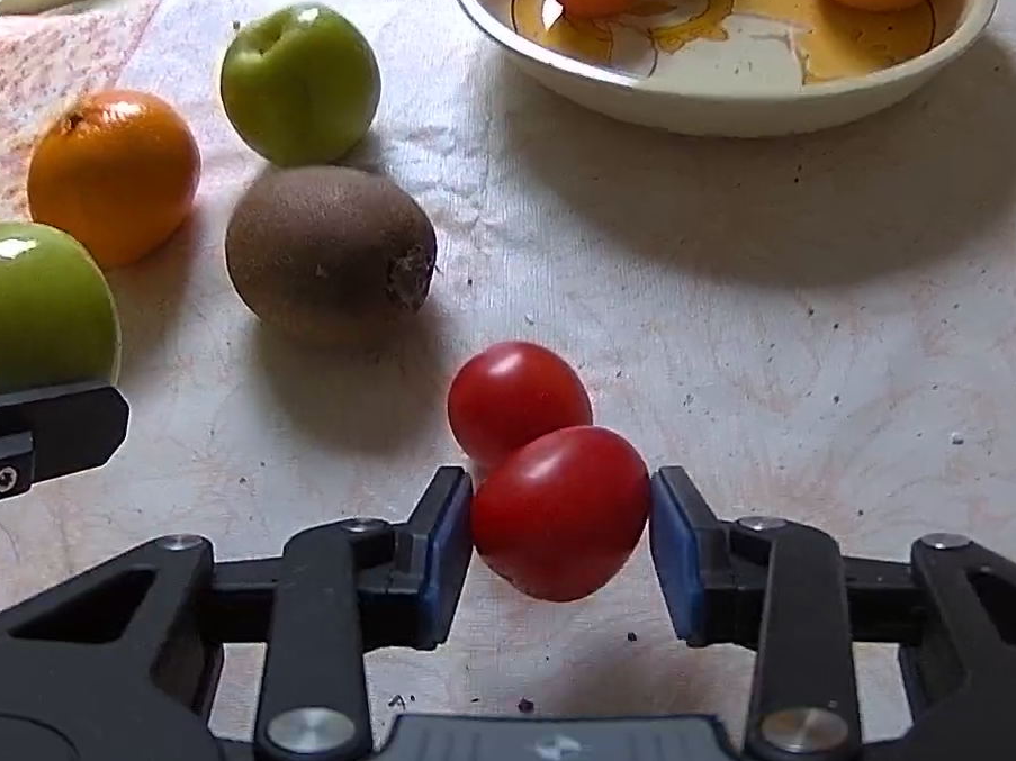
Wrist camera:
Operator: If a tool sweeps the red tomato at (564, 513) leftward in the camera image, does the red tomato at (564, 513) get closer to the kiwi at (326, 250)?
Robot: Yes
Operator: Suppose a depth-based mist overlay is applied to the picture. Which of the kiwi or the red tomato at (564, 513) would be hidden more by the mist?
Robot: The kiwi
Operator: First claim: the kiwi is closer to the camera than the red tomato at (564, 513). Second claim: the red tomato at (564, 513) is closer to the camera than the kiwi. Which should be accepted, the second claim or the first claim?
Robot: The second claim
Operator: Laying a cloth over one half of the frame, right or left, which half leaves the green apple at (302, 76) covered?
Robot: Left
Operator: Ignoring the half of the frame that the kiwi is in, which half remains to look at, left or right?
Robot: Right
Operator: If pixel rows were numbered from the bottom of the photo upward, which of the kiwi or the green apple would sit on a higher-numbered row?
Robot: The green apple
